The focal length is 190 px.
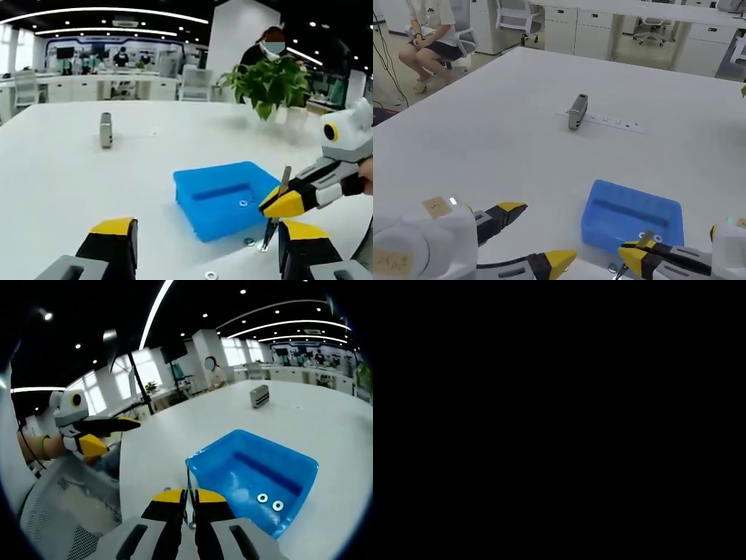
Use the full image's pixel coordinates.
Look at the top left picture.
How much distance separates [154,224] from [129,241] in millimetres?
193

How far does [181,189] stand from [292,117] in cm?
52.8

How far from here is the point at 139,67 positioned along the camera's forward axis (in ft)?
16.043

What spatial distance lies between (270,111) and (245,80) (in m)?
0.168

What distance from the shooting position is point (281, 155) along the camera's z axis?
530 millimetres

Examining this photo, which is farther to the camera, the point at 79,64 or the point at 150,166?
the point at 79,64

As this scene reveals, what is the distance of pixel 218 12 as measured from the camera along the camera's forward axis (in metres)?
3.214

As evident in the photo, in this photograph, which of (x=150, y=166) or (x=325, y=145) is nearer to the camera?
(x=325, y=145)

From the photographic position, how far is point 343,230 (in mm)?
224

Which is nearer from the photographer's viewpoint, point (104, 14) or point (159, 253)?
point (159, 253)

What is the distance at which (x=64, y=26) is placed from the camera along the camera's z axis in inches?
161.38

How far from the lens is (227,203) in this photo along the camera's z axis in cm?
31.2

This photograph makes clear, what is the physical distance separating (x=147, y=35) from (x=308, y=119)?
4822 mm

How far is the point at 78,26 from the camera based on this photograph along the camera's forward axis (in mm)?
4202

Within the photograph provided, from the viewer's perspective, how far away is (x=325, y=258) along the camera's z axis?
0.056m

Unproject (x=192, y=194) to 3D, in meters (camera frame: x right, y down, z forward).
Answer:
(0.009, 0.096, 0.326)

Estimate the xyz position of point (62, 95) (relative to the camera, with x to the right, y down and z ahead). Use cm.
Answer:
(-173.7, -57.7, 217.6)
